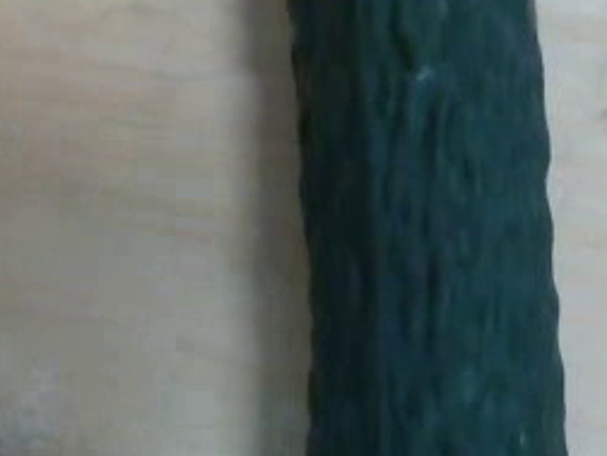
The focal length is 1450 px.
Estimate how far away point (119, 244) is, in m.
0.229
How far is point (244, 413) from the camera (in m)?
0.226
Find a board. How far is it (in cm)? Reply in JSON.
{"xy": [92, 334], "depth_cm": 22.6}
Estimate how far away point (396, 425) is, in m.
0.186
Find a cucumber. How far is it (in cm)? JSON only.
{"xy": [417, 213], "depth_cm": 19.3}
